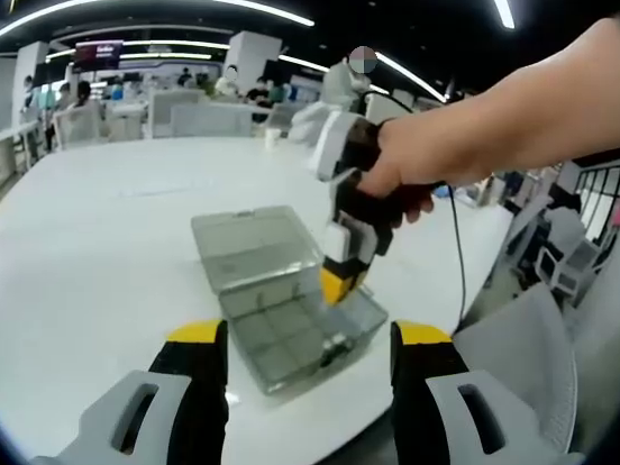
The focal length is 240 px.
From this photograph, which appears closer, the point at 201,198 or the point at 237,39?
the point at 201,198

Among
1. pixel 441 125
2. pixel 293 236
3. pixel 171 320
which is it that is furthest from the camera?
pixel 293 236

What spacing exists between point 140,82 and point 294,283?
5.068 m

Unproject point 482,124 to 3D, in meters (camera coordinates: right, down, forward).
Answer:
(0.114, -0.069, 0.114)

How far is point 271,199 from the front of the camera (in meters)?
0.569

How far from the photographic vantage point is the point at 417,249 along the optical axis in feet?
1.673

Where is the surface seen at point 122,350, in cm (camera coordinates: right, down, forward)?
(-20.2, 13.3, 17.7)

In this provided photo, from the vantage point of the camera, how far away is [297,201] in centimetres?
59.2

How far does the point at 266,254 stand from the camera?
1.050 feet

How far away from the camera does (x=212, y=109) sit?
1020mm

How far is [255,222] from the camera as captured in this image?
1.142ft

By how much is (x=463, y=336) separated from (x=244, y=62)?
14.837ft

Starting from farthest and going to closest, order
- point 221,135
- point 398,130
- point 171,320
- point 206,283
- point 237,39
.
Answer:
point 237,39
point 221,135
point 206,283
point 171,320
point 398,130

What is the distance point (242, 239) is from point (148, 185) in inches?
15.08

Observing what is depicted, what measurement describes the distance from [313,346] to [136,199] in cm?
47.9

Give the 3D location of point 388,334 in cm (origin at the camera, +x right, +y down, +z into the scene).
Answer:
(10.7, 13.9, 29.4)

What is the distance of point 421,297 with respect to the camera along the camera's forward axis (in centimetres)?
37.3

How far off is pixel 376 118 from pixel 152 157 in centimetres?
108.8

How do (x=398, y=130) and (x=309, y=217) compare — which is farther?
(x=309, y=217)

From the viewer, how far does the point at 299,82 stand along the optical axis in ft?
14.285

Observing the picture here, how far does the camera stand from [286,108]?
107.77 inches

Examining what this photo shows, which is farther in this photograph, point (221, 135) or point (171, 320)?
point (221, 135)

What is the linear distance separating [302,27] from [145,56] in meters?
3.185
